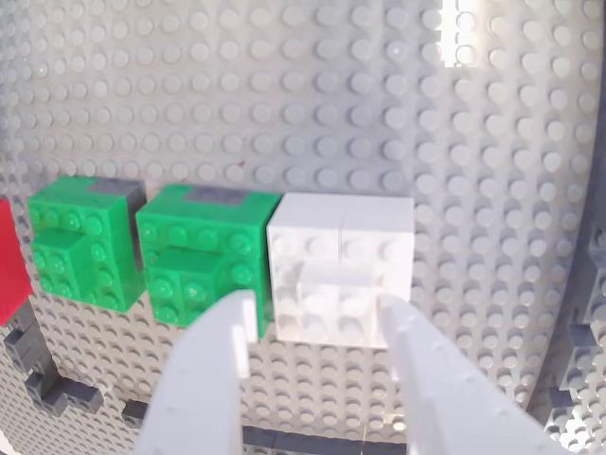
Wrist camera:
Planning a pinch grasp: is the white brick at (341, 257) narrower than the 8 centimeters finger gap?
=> Yes
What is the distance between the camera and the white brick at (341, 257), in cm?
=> Depth: 11.5 centimeters.
